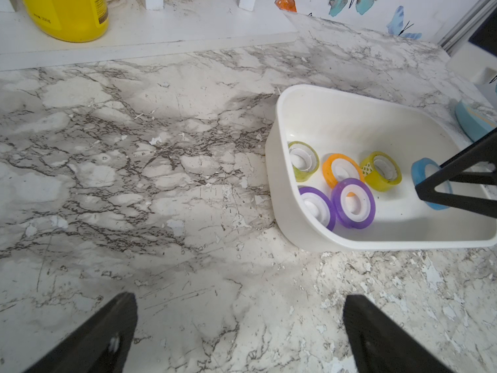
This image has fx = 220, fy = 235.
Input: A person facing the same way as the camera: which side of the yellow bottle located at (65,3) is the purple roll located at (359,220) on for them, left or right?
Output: right
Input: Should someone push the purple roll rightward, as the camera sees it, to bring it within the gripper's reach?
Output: no
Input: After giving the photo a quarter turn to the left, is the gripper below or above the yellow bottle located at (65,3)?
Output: above
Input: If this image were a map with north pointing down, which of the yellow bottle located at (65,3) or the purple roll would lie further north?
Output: the purple roll
